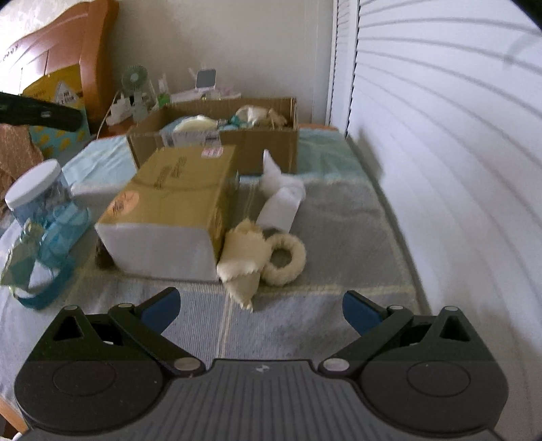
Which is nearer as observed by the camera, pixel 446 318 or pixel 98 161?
pixel 446 318

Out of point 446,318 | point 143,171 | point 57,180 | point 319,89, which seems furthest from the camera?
point 319,89

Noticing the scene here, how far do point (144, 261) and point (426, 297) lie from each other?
0.24 m

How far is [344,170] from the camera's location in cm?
31.6

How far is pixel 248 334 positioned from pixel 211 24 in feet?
3.36

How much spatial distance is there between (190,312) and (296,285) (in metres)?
0.08

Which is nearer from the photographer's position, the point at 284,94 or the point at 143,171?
the point at 143,171

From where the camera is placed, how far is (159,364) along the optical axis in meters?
0.05

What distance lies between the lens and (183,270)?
188mm

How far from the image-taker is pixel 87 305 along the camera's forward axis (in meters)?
0.18

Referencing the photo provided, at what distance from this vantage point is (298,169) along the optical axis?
317 millimetres

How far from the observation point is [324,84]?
820 millimetres

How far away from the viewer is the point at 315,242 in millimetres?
220

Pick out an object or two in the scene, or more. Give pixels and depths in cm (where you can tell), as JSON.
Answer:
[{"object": "fluffy ring", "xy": [284, 260]}, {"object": "white rolled cloth", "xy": [281, 200], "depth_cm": 21.4}, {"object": "clear jar", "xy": [37, 193]}, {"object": "closed yellow box", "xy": [176, 190], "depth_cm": 18.8}, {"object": "grey blanket", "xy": [339, 237], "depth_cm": 22.4}]

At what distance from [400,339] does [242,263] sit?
0.399 feet

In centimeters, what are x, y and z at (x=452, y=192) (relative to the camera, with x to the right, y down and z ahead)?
(14.9, -3.2, 15.6)

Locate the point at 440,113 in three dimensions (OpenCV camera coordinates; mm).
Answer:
(153, -103, 159)

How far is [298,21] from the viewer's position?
0.68m
